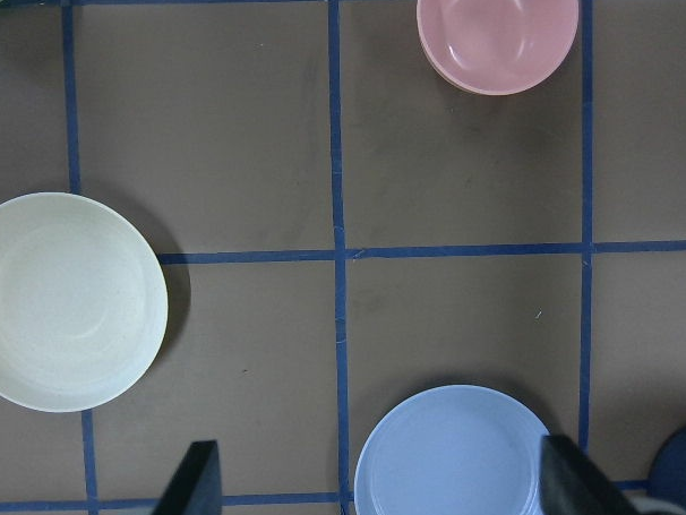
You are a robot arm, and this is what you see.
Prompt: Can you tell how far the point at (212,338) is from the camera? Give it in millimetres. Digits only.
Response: 502

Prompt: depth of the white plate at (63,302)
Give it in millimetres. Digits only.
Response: 492

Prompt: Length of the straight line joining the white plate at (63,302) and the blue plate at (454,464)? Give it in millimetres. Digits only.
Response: 408

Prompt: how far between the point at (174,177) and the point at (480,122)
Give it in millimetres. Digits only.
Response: 293

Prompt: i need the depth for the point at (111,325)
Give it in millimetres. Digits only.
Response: 494

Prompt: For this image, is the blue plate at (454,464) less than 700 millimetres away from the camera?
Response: Yes.

